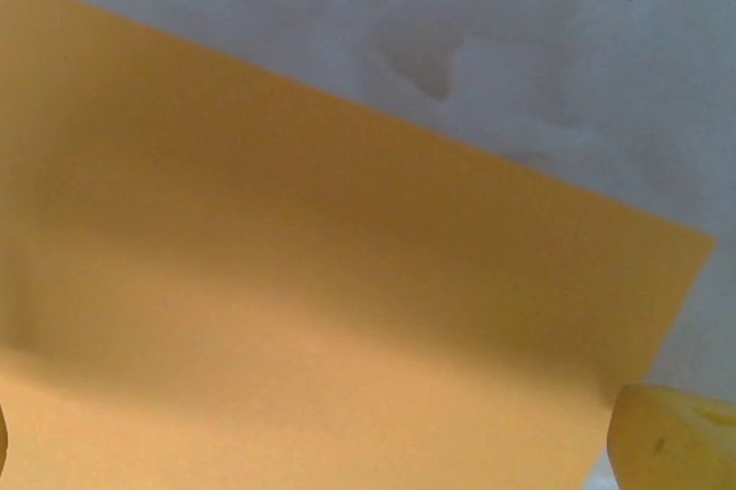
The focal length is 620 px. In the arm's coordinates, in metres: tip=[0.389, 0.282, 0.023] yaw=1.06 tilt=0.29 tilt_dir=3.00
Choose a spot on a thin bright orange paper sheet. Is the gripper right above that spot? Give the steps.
Thin bright orange paper sheet: at (270, 319)
Spot straight below the gripper: (314, 386)
Offset right in the image: about -0.008 m
Offset up in the image: about 0.012 m
Image right, in the arm's axes = (cos(yaw), sin(yaw)) = (cos(1.06), sin(1.06)) = (0.489, 0.872)
Image up, in the arm's axes = (-sin(yaw), cos(yaw)) = (-0.872, 0.489)
Move = offset right * image right + offset up * image up = -0.008 * (0.489, 0.872) + 0.012 * (-0.872, 0.489) = (-0.014, -0.001) m
Goal = tip + move = (0.389, 0.282) + (-0.014, -0.001) = (0.375, 0.281) m
Length of the move = sqrt((-0.014)^2 + (-0.001)^2) = 0.014 m
Lined up (within 0.02 m)? 0.014 < 0.02, so yes
